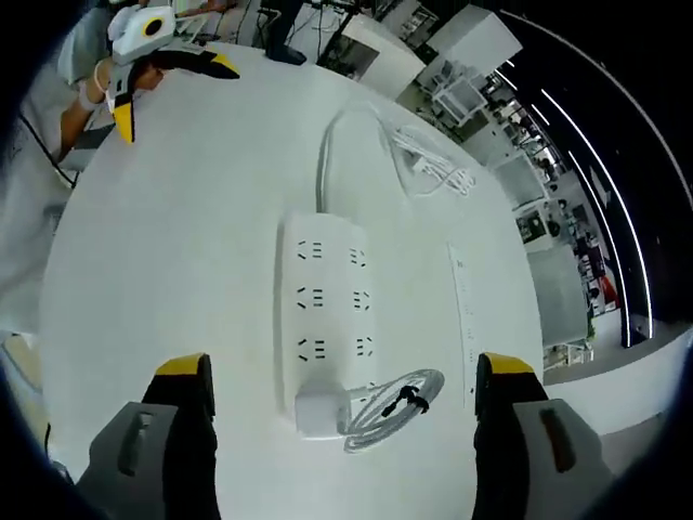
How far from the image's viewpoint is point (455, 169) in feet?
1.360

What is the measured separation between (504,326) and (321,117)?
569 mm

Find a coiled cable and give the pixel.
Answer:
[390,403]

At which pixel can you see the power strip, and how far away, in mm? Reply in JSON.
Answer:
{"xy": [324, 309], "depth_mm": 195}

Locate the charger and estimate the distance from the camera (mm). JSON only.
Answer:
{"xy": [321, 413], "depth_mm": 118}

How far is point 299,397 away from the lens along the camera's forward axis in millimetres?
127

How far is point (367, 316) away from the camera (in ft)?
0.709

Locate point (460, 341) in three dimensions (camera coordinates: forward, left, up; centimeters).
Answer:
(31.5, -18.4, -13.1)

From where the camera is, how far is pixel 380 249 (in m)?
0.292

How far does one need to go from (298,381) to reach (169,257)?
0.160 meters

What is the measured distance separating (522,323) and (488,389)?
61.4 centimetres

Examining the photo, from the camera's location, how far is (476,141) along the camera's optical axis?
2.255 metres

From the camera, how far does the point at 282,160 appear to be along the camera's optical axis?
26.9 cm

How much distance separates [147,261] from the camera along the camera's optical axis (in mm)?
152

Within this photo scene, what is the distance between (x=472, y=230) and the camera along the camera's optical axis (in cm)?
46.0

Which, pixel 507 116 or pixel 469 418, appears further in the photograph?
pixel 507 116

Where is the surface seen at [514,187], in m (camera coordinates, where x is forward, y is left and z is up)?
(1.355, -1.320, 0.558)

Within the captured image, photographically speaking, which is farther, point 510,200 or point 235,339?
point 510,200

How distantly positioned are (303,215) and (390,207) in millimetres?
156
